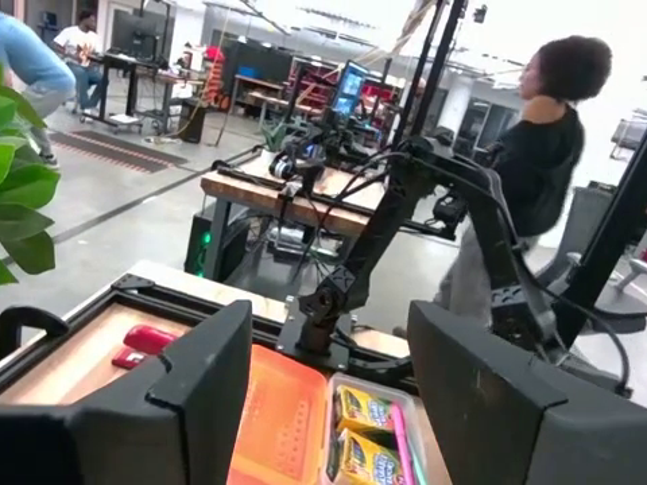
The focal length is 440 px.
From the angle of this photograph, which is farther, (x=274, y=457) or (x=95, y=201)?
(x=95, y=201)

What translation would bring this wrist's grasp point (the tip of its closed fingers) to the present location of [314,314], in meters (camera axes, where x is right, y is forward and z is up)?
(-0.019, 0.628, -0.102)

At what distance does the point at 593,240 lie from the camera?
64.3 centimetres

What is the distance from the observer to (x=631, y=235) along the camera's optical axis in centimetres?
61.9

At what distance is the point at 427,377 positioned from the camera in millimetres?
93

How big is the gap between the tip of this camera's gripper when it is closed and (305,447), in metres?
0.524

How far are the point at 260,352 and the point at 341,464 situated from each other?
9.43 inches

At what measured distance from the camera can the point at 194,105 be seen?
5.498 metres

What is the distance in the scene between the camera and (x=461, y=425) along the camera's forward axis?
80mm

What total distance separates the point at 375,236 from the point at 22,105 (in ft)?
1.619

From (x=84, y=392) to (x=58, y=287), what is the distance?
2.041m

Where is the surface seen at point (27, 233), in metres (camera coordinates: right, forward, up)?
(-0.149, 0.210, 0.004)

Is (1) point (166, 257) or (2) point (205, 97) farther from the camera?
(2) point (205, 97)

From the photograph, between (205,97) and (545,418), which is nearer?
(545,418)

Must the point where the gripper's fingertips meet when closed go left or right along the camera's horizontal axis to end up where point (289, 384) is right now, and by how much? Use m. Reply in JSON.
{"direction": "left", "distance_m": 0.058}

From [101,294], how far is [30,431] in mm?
812

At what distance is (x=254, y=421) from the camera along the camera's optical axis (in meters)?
0.589

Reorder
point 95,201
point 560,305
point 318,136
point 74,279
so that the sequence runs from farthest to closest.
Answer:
point 95,201 → point 74,279 → point 318,136 → point 560,305

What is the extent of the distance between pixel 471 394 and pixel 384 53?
18.081ft

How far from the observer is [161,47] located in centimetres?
513.7

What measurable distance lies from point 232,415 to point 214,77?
5.842 meters

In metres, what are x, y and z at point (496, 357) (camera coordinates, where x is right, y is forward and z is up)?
(0.029, 0.075, -0.019)

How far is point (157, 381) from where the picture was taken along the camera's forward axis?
0.063 meters

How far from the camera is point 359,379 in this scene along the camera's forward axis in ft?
2.436

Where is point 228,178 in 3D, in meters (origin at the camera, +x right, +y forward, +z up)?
(-0.410, 1.856, 0.275)

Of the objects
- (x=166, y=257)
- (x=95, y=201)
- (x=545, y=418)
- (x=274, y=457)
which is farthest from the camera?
(x=95, y=201)

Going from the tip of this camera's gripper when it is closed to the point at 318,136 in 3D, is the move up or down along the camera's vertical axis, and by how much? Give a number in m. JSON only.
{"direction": "up", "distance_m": 0.459}
